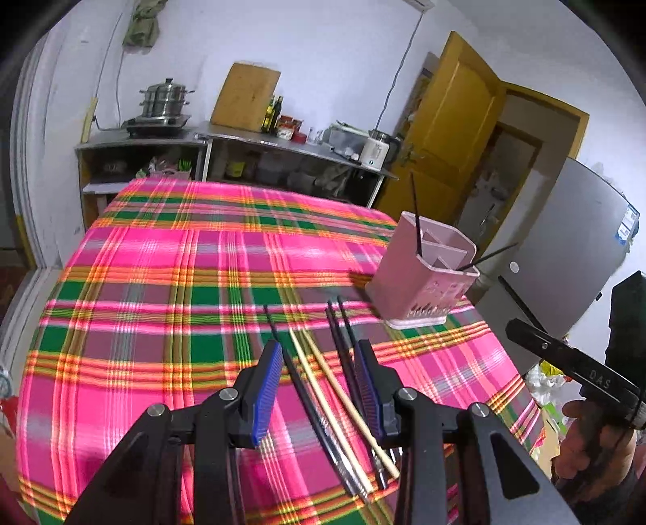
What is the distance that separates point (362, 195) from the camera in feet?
5.403

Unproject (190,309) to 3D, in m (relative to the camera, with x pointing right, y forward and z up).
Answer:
(-0.149, 0.258, -0.031)

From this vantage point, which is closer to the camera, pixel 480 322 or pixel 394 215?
pixel 480 322

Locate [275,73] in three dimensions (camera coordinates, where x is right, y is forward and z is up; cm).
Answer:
(-27.2, 109.4, 127.2)

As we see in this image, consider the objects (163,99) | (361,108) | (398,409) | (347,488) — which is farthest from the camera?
(361,108)

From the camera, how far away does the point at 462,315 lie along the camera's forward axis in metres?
0.439

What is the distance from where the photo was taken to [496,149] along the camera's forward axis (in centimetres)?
254.7

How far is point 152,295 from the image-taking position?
248 mm

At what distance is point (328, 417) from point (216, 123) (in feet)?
5.338

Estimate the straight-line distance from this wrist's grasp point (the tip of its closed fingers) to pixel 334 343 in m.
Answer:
0.168

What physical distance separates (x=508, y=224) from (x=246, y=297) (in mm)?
3202

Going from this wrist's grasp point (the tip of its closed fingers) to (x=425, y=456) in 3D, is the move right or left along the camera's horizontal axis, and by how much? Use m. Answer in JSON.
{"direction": "right", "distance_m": 0.028}

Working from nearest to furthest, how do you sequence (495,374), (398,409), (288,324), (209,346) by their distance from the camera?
1. (398,409)
2. (209,346)
3. (288,324)
4. (495,374)

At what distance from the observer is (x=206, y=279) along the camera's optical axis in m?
0.300

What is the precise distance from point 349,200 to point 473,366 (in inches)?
62.93

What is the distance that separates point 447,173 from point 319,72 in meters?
1.208

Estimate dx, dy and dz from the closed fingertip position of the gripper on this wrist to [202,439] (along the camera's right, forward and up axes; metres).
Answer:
(-0.034, -0.076, -0.010)

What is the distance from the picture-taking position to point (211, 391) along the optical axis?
0.198 meters

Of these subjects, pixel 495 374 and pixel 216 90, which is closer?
pixel 495 374

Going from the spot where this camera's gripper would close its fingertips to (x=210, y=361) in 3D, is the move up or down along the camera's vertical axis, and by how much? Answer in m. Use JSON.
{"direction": "down", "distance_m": 0.044}

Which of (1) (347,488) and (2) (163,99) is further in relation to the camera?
(2) (163,99)

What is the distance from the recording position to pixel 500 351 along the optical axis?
1.292 ft

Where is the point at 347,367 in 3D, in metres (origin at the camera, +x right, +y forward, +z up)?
(0.030, 0.271, -0.096)

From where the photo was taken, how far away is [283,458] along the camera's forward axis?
17.3 centimetres

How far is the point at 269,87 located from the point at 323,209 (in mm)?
1167

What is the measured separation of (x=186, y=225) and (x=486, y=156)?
3.828 meters

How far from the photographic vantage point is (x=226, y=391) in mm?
80
